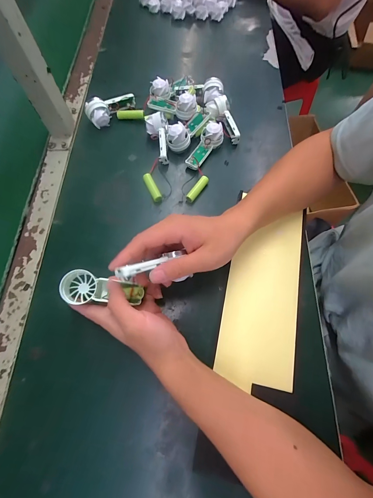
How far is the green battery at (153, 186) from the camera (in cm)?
39.7
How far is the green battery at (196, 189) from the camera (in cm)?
40.0
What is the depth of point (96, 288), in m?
0.274
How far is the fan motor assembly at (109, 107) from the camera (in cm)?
44.0
